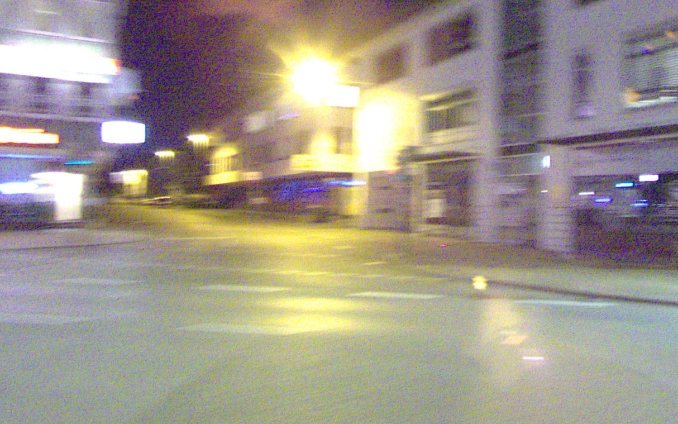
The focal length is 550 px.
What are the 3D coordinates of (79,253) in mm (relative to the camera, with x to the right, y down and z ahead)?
(-7384, 1151, 17093)

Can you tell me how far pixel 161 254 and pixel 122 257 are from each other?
47.6 inches

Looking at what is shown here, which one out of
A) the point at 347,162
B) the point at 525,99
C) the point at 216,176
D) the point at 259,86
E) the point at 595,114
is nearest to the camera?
the point at 595,114

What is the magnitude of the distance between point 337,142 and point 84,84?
666 inches

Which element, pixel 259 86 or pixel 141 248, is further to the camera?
pixel 259 86

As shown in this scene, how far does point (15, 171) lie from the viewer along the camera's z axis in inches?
1031

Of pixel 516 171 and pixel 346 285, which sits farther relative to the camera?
pixel 516 171

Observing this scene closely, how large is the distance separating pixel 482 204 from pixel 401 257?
691 cm

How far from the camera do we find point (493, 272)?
490 inches

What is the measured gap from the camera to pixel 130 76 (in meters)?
29.3

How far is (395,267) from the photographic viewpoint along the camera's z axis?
1421 centimetres

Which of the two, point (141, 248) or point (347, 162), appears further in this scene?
point (347, 162)

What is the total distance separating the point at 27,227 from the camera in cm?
2418

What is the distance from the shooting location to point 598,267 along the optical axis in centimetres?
1341

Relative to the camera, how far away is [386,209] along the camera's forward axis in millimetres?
32477

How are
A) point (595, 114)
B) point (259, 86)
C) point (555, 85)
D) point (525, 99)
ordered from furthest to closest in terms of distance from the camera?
1. point (259, 86)
2. point (525, 99)
3. point (555, 85)
4. point (595, 114)

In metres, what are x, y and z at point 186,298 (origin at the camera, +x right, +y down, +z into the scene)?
(-2.50, 1.38, 9.69)

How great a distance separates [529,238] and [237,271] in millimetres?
12975

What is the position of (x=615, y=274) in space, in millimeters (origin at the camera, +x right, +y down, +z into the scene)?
(6373, 1392, 12136)

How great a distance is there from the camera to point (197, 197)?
77688mm

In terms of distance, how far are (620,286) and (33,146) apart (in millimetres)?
23096

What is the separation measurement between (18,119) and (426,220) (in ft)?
57.6

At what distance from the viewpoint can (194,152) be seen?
76289 mm
